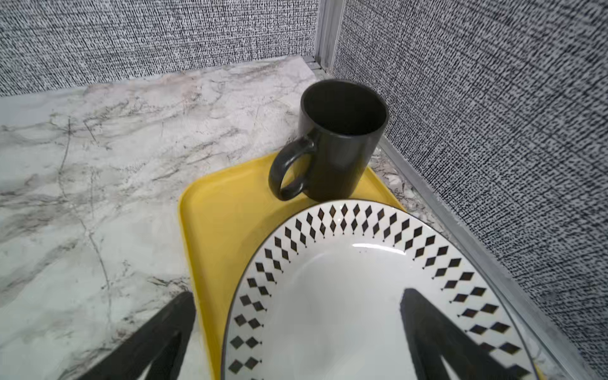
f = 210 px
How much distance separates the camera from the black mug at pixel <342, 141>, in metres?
Approximately 0.178 metres.
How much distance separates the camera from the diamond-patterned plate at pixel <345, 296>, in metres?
Approximately 0.185 metres.
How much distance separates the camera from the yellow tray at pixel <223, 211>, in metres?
Approximately 0.233 metres.
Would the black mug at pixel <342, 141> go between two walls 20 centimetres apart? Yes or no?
Yes.
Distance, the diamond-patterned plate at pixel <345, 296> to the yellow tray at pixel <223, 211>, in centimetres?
~14.6 centimetres
